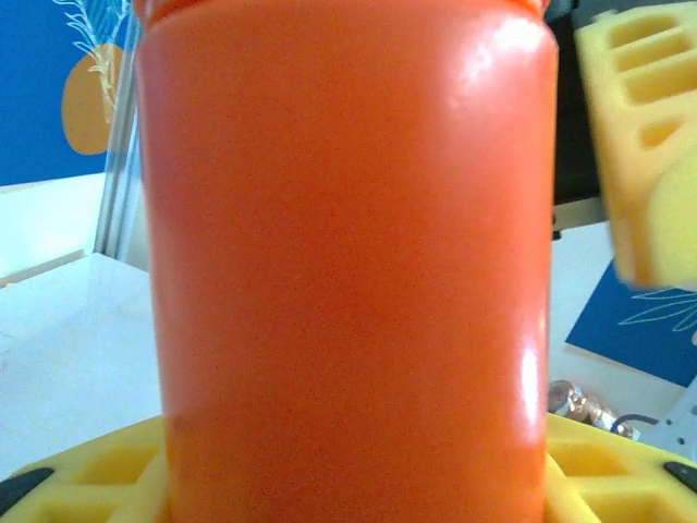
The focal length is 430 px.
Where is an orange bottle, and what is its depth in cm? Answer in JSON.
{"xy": [350, 153], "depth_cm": 4.2}
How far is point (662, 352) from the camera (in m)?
0.668
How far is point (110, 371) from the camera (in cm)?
47.1
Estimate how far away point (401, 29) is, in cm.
4.2
